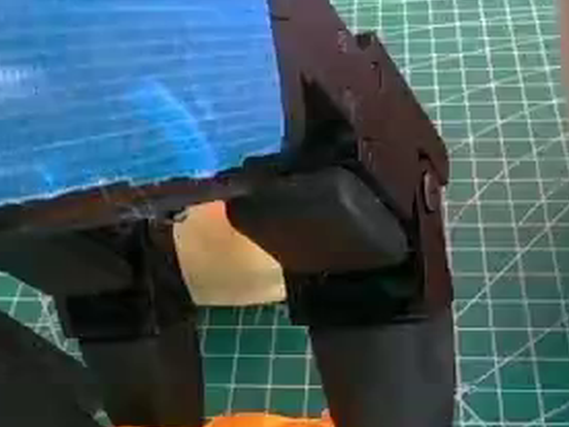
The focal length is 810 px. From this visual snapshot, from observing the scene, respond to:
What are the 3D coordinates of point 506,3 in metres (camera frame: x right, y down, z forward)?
(0.085, -0.080, 0.325)

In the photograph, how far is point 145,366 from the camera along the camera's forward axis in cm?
14.1

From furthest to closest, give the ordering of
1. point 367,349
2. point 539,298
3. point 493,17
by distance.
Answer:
1. point 493,17
2. point 539,298
3. point 367,349

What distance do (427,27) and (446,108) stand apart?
1.93 inches

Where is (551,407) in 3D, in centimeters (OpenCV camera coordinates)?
(6.6, 4.8, 19.6)

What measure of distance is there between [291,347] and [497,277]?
0.202ft

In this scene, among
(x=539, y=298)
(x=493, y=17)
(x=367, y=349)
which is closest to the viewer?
(x=367, y=349)

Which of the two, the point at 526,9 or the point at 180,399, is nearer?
the point at 180,399

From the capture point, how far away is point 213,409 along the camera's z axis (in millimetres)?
202

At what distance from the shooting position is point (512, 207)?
24.6 cm

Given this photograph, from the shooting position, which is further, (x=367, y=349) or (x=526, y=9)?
(x=526, y=9)

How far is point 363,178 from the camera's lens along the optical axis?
0.348 feet

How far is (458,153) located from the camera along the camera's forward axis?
0.265 meters

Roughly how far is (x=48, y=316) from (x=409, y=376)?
137 millimetres

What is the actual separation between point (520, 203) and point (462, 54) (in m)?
0.078

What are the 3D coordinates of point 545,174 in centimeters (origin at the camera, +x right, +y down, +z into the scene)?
(8.0, -1.2, 25.5)

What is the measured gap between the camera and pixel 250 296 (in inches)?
8.49

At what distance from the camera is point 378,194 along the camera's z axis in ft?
0.360

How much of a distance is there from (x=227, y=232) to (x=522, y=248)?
3.48 inches

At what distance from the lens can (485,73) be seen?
29.3 cm

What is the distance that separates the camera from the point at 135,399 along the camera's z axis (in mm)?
143

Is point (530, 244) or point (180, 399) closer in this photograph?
point (180, 399)
